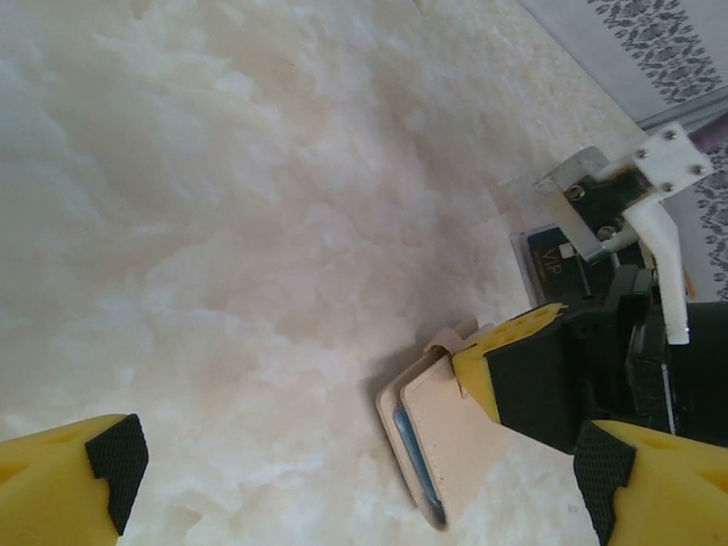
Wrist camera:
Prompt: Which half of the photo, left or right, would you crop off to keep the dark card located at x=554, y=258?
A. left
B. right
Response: A. left

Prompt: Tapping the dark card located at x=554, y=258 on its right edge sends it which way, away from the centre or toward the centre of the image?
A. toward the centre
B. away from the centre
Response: A. toward the centre

